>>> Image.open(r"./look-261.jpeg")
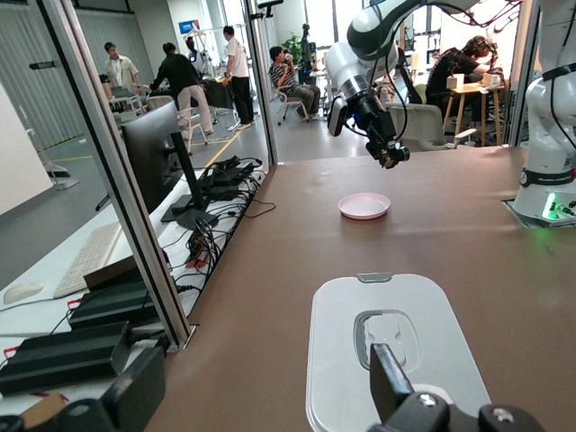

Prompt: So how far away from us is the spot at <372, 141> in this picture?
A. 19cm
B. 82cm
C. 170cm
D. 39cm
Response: B

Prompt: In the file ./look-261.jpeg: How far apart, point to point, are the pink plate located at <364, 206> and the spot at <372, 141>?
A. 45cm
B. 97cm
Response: A

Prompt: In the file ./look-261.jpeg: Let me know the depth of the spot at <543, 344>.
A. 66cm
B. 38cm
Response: A

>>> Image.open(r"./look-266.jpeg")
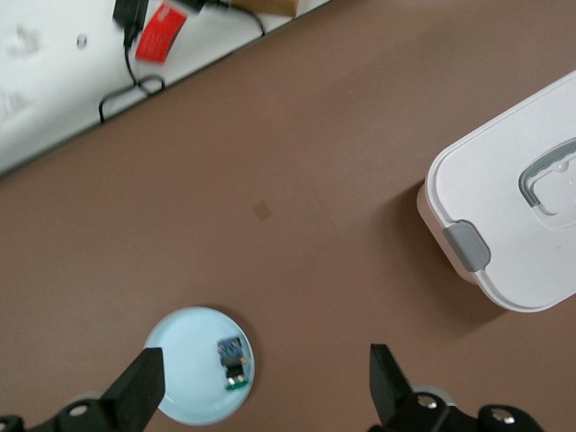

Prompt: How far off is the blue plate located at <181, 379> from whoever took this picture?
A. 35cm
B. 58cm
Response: B

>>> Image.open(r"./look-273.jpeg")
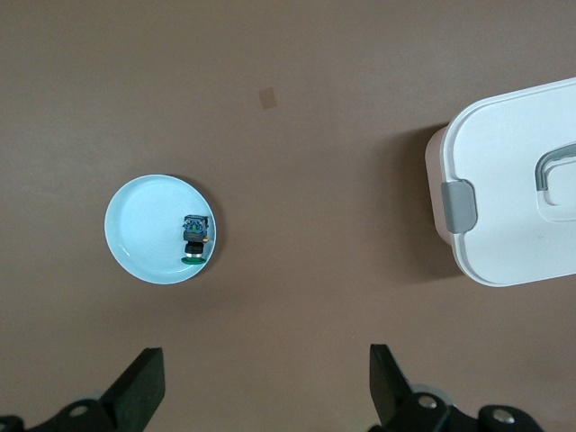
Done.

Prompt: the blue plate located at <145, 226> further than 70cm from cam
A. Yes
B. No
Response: B

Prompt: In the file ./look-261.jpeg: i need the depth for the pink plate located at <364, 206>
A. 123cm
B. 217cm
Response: A

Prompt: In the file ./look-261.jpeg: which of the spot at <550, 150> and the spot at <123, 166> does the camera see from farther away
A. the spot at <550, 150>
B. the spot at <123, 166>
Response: A

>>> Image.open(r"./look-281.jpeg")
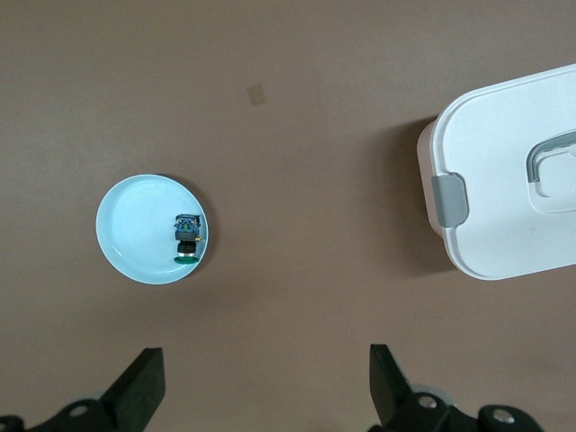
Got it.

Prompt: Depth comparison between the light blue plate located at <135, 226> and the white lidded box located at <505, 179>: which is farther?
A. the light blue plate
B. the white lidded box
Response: A

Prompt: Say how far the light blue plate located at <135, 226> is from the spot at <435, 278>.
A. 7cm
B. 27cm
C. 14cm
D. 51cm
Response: D

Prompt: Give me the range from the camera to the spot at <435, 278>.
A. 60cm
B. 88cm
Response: A

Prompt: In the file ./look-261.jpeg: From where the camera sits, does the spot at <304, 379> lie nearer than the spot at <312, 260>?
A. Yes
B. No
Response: A

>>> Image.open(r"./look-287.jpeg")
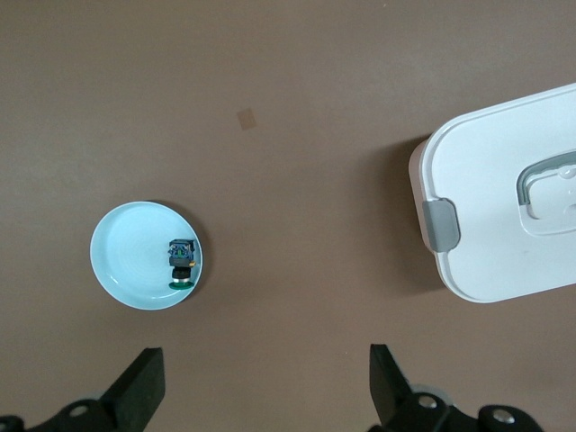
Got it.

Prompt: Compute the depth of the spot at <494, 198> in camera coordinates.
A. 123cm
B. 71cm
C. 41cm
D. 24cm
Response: C

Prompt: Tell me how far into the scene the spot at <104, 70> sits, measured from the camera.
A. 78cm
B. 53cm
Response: B

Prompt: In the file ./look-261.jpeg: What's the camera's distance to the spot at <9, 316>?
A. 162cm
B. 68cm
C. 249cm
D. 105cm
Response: D

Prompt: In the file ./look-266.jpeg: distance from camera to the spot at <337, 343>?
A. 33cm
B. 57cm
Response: B

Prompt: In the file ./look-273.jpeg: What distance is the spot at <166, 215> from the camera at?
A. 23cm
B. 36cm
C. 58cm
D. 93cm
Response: C

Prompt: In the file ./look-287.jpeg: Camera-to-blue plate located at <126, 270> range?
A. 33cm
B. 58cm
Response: B

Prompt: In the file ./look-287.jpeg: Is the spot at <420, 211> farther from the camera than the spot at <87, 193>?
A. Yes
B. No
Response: B

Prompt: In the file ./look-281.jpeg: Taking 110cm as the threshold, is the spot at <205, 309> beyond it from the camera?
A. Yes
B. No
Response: B

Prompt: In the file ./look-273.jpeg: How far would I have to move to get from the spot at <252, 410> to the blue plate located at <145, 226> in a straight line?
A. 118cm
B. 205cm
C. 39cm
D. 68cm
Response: C

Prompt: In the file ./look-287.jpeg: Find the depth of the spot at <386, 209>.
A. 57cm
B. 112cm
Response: A

